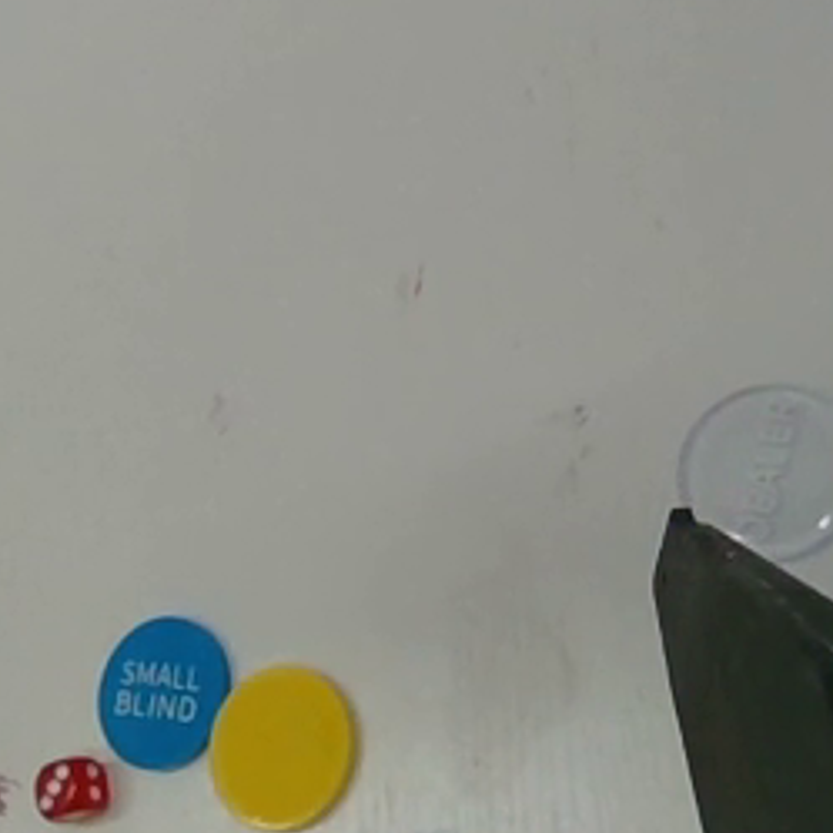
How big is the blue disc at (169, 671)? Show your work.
True size ≈ 4.9 cm
Edges: (133, 765), (189, 621)
Size in the image = √((189 − 133)² + (765 − 621)²) = 155 px
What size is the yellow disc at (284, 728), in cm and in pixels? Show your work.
True size ≈ 4.8 cm
Edges: (284, 667), (284, 827)
Size in the image = 827 − 667 = 160 px
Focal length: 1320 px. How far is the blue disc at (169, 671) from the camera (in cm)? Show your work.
Depth = focal length × true size ÷ size in the image = 1320 × 4.9 ÷ 155 = 41.7 cm
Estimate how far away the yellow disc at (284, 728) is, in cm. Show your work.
Depth = focal length × true size ÷ size in the image = 1320 × 4.8 ÷ 160 = 39.6 cm
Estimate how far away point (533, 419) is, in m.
0.407
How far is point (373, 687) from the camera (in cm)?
40.0
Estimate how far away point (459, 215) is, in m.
0.448
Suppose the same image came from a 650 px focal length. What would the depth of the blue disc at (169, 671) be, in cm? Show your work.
Depth = focal length × true size ÷ size in the image = 650 × 4.9 ÷ 155 = 20.5 cm
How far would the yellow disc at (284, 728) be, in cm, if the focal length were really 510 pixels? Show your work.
Depth = focal length × true size ÷ size in the image = 510 × 4.8 ÷ 160 = 15.3 cm
